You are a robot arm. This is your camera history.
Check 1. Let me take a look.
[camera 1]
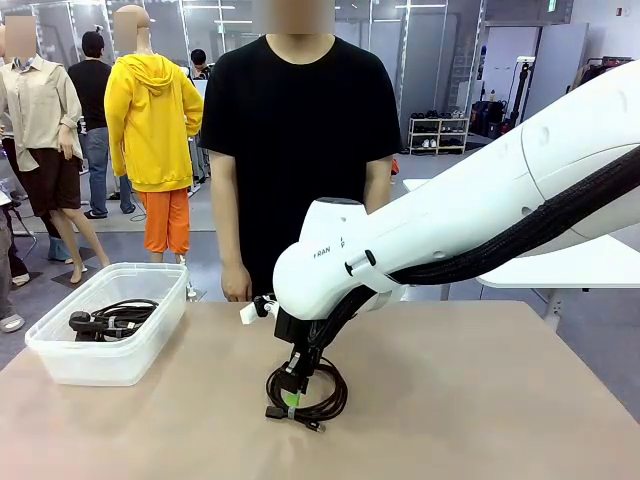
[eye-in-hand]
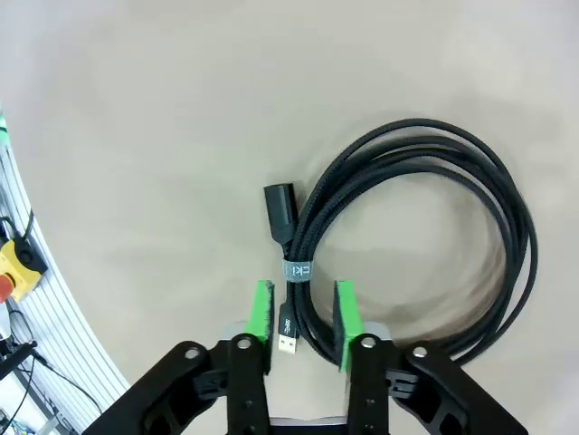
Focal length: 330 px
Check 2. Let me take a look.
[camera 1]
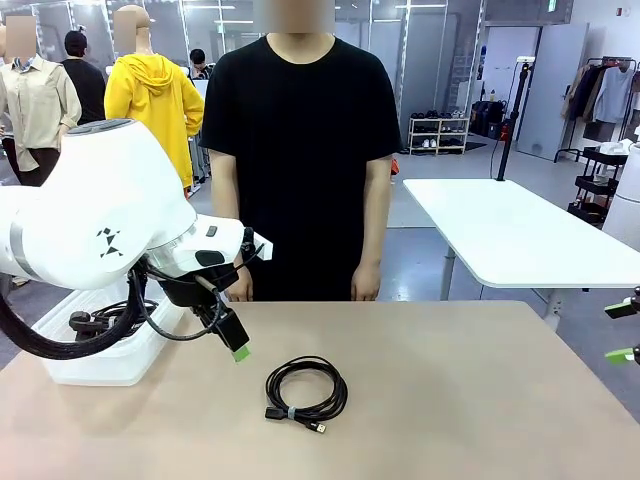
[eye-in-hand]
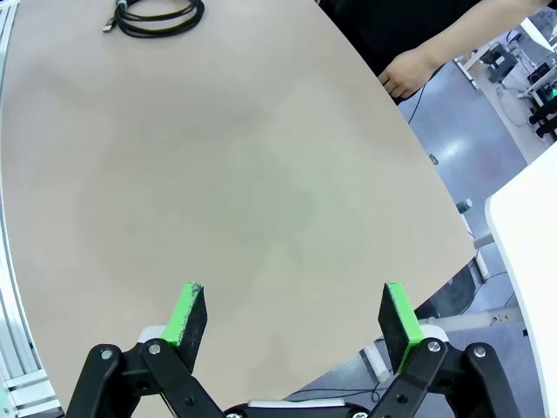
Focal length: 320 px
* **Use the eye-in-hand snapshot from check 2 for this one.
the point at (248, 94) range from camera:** 408 mm
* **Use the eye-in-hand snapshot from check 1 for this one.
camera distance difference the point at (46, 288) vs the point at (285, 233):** 272 mm
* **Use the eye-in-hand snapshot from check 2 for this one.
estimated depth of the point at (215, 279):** 312 mm
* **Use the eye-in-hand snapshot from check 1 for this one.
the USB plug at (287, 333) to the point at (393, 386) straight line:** 112 mm
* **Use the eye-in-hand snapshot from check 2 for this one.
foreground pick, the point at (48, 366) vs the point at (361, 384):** the point at (48, 366)
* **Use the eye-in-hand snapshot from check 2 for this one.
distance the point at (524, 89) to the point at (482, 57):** 1320 mm
